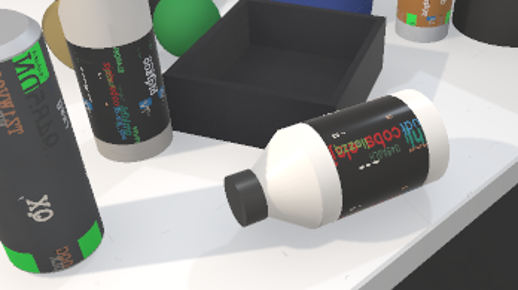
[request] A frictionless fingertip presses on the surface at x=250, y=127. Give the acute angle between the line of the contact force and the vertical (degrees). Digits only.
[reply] 90
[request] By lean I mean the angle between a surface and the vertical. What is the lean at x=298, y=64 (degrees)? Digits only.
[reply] 90
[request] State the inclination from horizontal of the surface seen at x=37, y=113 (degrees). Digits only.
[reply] 90
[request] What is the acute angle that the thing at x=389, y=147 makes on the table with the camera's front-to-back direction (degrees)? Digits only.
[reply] 67
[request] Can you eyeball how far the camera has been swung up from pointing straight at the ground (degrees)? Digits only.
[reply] 54
